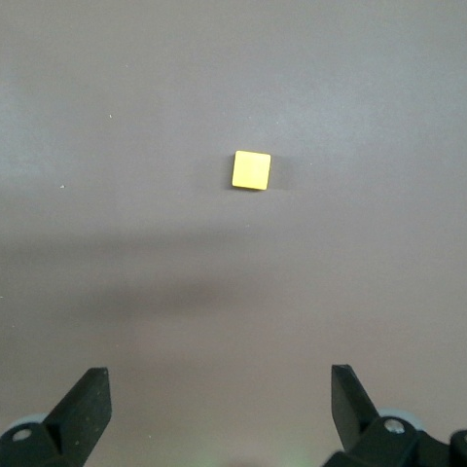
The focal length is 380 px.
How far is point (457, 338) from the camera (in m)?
0.63
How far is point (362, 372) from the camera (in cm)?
64.0
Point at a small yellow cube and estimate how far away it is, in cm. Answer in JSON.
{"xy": [250, 174], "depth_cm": 55.3}
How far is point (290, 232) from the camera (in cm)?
60.2
